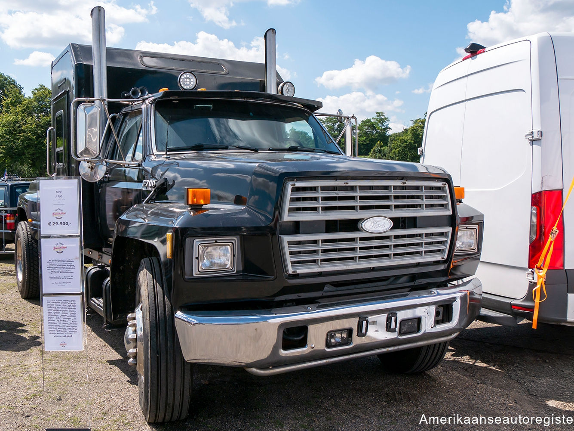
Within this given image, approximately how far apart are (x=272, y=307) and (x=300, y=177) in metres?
0.77

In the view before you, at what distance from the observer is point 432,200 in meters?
3.46

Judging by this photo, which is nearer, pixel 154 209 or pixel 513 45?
pixel 154 209

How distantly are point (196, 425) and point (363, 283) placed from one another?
4.67 feet

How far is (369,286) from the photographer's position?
3.27m

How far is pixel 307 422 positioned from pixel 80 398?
170cm

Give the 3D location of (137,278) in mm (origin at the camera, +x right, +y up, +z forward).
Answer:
(-996, -422, 3357)

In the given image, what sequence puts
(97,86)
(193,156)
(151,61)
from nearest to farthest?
(193,156), (97,86), (151,61)

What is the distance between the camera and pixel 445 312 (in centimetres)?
333

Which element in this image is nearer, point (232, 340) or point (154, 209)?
point (232, 340)

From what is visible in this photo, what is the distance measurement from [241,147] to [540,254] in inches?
104

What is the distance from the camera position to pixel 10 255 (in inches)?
464

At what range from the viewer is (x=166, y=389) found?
9.97 feet

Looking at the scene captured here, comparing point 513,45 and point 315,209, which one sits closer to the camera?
point 315,209

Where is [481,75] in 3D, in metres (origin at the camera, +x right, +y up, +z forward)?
(1.91, 1.38, 5.04)

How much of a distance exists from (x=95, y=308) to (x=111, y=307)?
597 millimetres

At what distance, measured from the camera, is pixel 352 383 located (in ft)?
13.4

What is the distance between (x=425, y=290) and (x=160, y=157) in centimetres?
224

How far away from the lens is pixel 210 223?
2770mm

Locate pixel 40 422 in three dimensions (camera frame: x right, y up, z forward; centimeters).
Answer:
(-167, -140, 338)

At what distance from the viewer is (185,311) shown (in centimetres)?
279

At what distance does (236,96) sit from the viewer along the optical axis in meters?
4.48

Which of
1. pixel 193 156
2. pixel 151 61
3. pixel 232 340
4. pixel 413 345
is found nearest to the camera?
pixel 232 340
